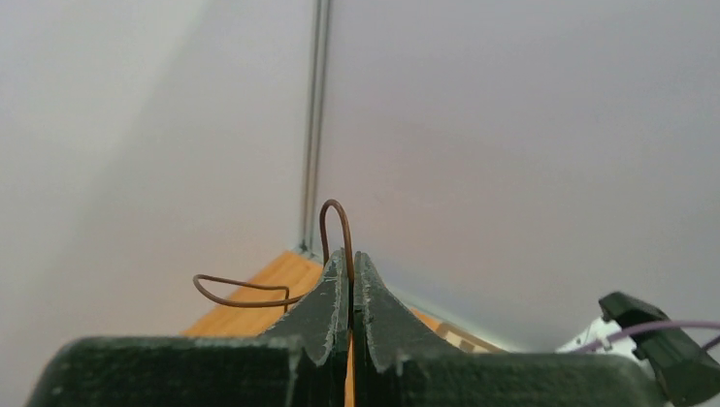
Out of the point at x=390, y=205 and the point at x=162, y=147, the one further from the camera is the point at x=390, y=205.
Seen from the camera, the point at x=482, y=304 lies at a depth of 39.5 inches.
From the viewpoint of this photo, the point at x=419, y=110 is 34.7 inches away.
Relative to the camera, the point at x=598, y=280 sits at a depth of 33.2 inches.
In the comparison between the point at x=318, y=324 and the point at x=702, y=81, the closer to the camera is the point at x=318, y=324.
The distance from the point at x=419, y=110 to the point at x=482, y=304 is 19.1 inches.
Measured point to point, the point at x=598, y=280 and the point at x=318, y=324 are 36.0 inches apart.
